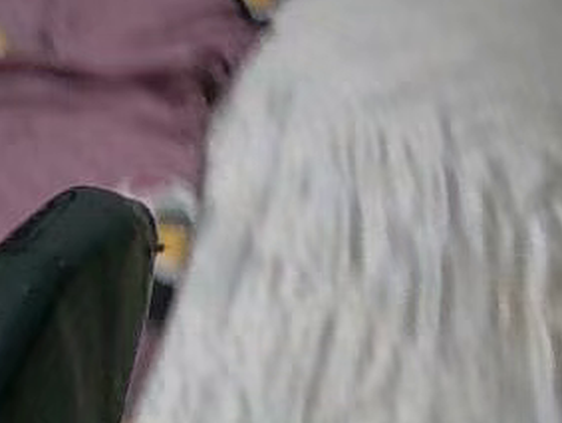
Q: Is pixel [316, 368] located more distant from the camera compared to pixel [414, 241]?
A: nope
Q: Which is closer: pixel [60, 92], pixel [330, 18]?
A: pixel [60, 92]
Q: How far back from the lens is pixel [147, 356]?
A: around 19.9 inches
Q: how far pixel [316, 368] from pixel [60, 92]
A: around 13.4 inches
